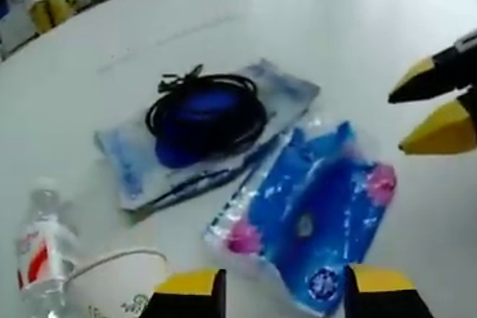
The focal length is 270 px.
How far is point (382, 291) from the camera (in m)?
0.086
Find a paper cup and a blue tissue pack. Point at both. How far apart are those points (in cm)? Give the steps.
Paper cup: pixel (109, 287), depth ≈ 10.7 cm
Blue tissue pack: pixel (304, 216), depth ≈ 18.0 cm
Difference in the image plane ≈ 10.6 cm
Depth difference = 18.0 - 10.7 = 7.3 cm
Straight-line distance = √(difference in the image plane² + depth difference²) = √(10.6² + 7.3²) = 12.9 cm
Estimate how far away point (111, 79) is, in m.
0.348
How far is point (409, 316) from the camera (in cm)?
7.1
